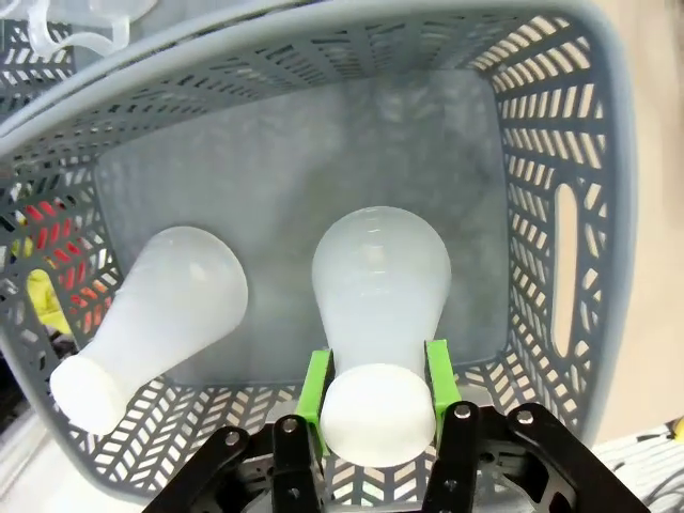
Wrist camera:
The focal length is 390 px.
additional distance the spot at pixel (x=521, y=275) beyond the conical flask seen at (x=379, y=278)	5 cm.
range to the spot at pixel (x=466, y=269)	24 cm.
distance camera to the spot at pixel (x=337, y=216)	24 cm.
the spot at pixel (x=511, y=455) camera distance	9 cm.
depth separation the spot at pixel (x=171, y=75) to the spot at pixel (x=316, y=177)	12 cm.
